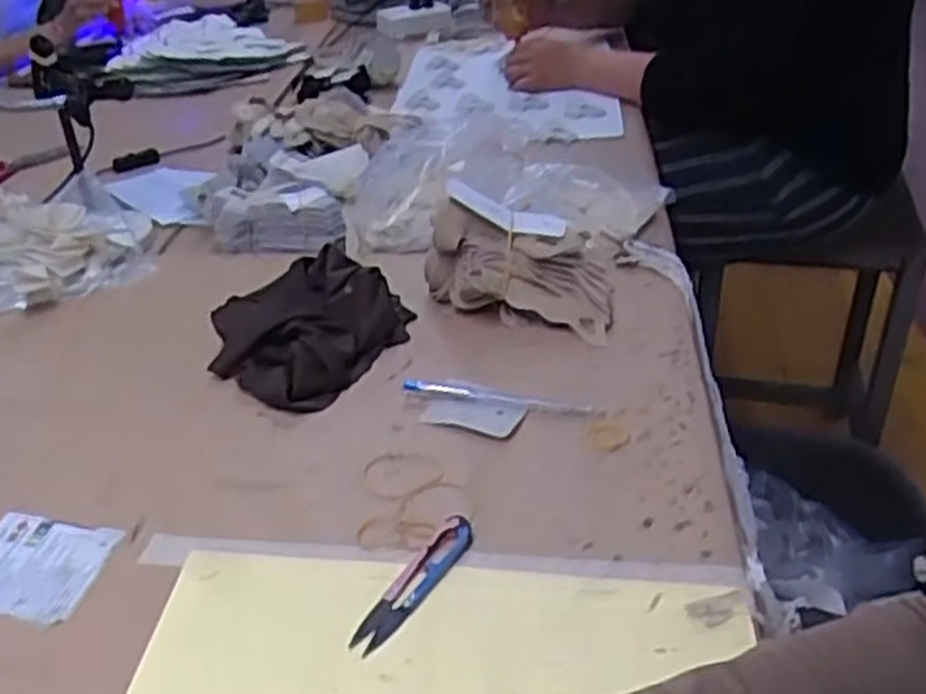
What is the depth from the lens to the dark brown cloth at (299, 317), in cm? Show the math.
Edges: (238, 385), (379, 269)
True span across the view ≈ 15.2 cm
Span in the image = √((379 − 238)² + (385 − 269)²) = 183 px
Focal length ≈ 900 px
Depth = focal length × true span ÷ span in the image = 900 × 15.2 ÷ 183 = 74.8 cm
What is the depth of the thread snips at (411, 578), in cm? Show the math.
Edges: (466, 518), (351, 649)
True span across the view ≈ 9.9 cm
Span in the image = √((466 − 351)² + (649 − 518)²) = 174 px
Depth = focal length × true span ÷ span in the image = 900 × 9.9 ÷ 174 = 51.2 cm
